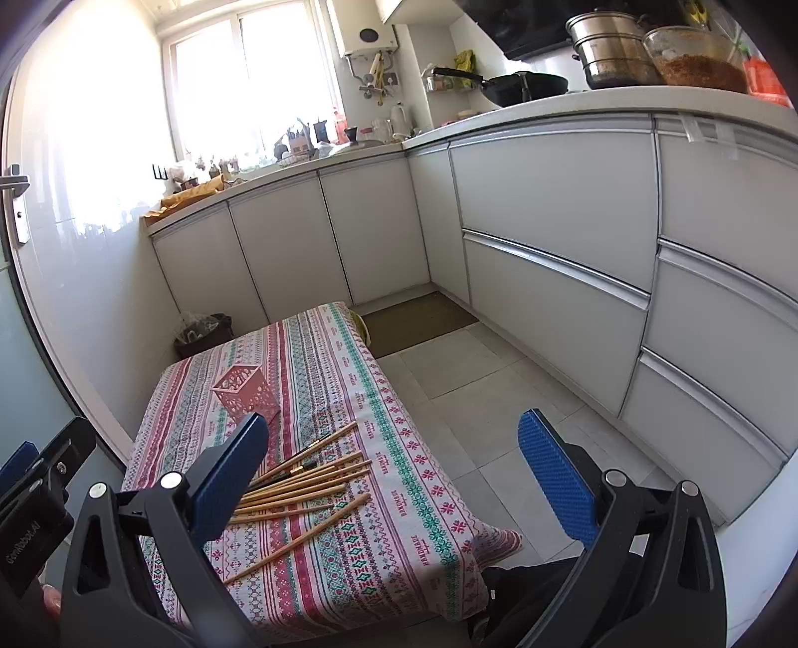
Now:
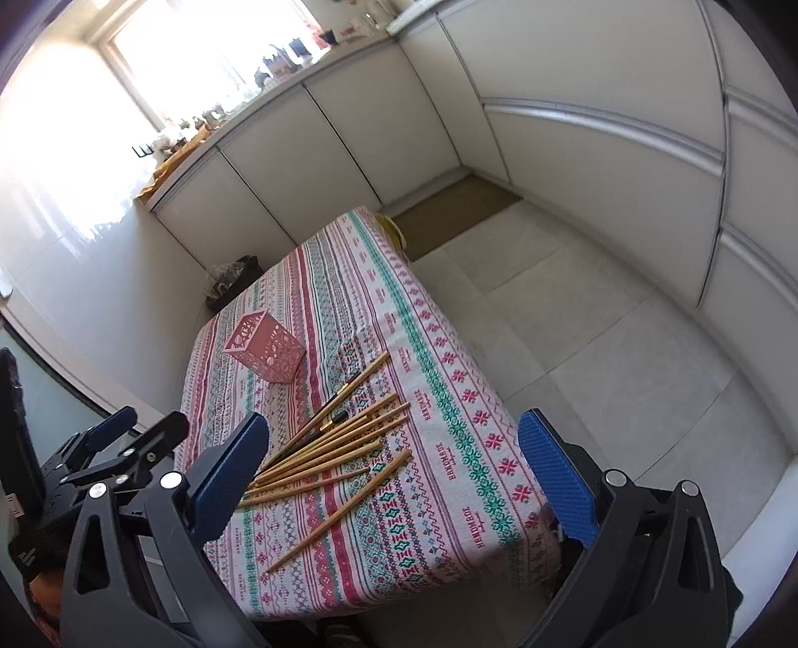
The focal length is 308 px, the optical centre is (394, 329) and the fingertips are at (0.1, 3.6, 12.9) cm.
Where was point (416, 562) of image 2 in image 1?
[372, 577]
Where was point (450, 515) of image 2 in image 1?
[401, 540]
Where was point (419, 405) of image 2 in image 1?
[379, 462]
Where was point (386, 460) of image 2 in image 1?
[348, 499]
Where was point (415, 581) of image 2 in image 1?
[369, 594]
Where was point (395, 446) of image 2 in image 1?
[357, 490]
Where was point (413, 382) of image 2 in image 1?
[375, 446]
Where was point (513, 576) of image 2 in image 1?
[448, 605]
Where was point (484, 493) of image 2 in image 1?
[428, 525]
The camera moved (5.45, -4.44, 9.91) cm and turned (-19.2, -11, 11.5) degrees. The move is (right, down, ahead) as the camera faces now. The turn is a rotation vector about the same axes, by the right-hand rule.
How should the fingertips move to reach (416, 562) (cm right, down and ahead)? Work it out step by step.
Same point in image 1: (372, 577)
Lens distortion: too large to triangulate
Depth by eye ≈ 21.4 cm
Right of the camera ≈ 2.0 cm
Down from the camera ≈ 20.6 cm
From the fingertips = (right, down, depth) - fingertips = (2.0, 20.6, 21.4) - (0.1, 3.6, 12.9) = (1.9, 17.0, 8.5) cm
Between the fingers? no
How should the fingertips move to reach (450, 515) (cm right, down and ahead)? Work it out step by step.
Same point in image 1: (401, 540)
Lens distortion: too large to triangulate
Depth by eye ≈ 23.2 cm
Right of the camera ≈ 5.0 cm
Down from the camera ≈ 16.3 cm
From the fingertips = (right, down, depth) - fingertips = (5.0, 16.3, 23.2) - (0.1, 3.6, 12.9) = (4.9, 12.7, 10.3) cm
Between the fingers? no
